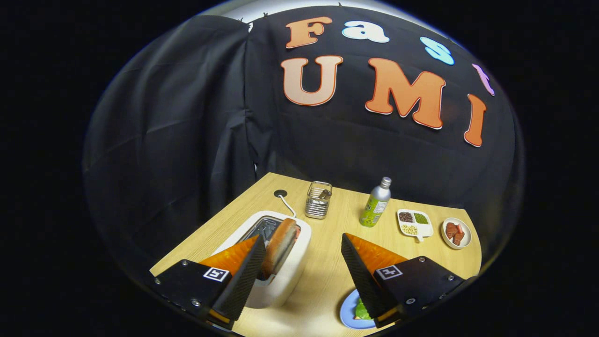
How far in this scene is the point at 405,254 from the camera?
335mm

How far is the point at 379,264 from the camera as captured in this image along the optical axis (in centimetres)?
7.8

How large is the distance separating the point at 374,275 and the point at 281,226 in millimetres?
150

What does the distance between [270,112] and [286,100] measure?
14.8 cm

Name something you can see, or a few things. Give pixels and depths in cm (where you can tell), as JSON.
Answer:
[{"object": "bread slice", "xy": [279, 245], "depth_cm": 16.6}, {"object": "blue plate", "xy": [347, 312]}, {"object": "white toaster", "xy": [290, 276], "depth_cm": 16.3}]

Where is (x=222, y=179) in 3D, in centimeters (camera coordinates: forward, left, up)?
(82.0, 48.3, -3.4)

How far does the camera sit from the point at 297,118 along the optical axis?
76.4 centimetres

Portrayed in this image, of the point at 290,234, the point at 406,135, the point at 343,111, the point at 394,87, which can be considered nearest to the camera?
the point at 290,234

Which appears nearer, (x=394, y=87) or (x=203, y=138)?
(x=394, y=87)

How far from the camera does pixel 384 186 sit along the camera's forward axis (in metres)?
0.398

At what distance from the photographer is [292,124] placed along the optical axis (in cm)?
80.5

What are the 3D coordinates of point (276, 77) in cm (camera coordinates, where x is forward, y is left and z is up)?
(68.7, 15.1, 62.8)

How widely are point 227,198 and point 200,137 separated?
479mm

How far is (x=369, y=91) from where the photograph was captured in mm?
519

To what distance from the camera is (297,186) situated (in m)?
0.690

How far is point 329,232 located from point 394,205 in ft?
1.137

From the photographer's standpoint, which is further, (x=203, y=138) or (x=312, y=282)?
(x=203, y=138)

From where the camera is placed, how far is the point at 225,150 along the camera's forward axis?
2.599 feet
